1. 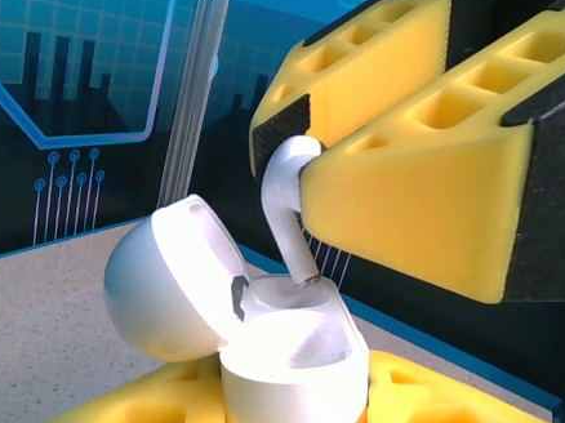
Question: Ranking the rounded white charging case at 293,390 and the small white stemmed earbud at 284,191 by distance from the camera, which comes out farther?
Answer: the small white stemmed earbud

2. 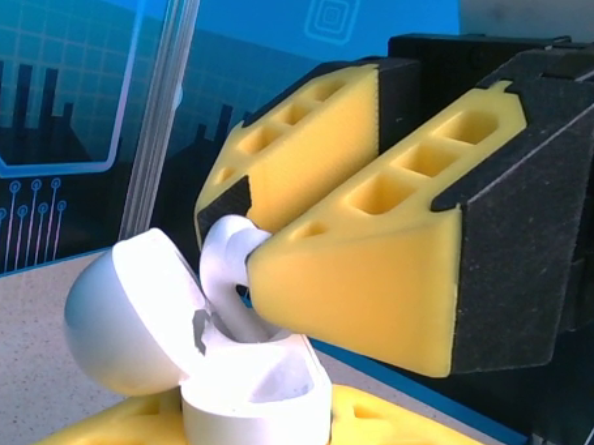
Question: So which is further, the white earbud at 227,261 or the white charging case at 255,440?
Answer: the white earbud

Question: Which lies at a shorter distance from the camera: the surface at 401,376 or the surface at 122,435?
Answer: the surface at 122,435

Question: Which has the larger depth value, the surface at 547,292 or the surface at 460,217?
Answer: the surface at 547,292

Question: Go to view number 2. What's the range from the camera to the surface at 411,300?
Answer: about 9 centimeters

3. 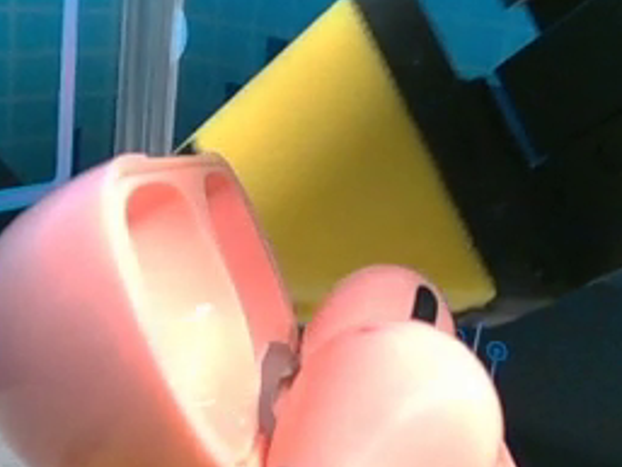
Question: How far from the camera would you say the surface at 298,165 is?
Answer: about 14 centimeters

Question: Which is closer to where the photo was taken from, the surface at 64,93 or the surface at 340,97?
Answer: the surface at 340,97

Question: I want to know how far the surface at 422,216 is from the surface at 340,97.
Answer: about 2 centimeters

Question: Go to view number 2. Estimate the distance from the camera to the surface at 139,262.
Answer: about 7 centimeters

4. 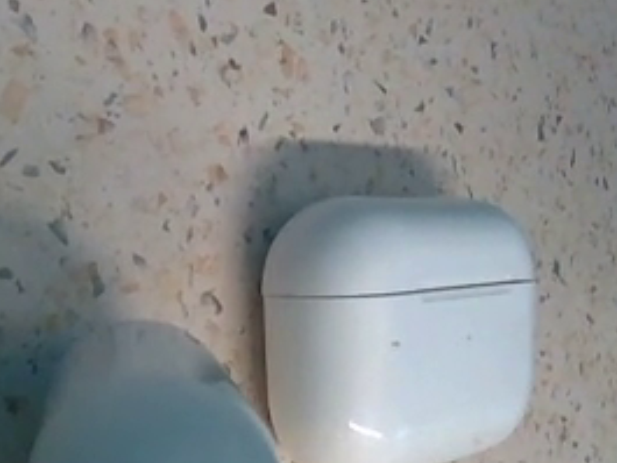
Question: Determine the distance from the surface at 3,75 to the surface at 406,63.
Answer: about 9 centimeters

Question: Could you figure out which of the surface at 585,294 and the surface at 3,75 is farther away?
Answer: the surface at 585,294

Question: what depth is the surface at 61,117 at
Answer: about 12 centimeters

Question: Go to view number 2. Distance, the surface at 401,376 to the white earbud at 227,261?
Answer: about 74 centimeters

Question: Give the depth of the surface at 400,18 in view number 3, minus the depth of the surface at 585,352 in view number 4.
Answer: -7 centimeters

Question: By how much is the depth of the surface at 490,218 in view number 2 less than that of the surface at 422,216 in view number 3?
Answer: 7 centimeters

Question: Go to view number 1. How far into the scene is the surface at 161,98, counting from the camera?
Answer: about 87 centimeters

